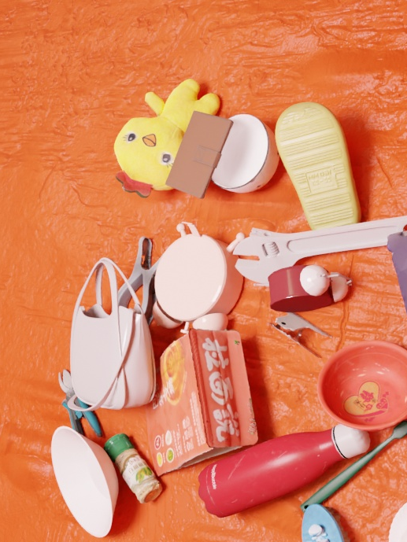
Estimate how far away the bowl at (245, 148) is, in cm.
105.9
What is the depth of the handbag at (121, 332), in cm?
108.8
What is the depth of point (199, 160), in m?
1.052
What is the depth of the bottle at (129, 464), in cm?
107.5
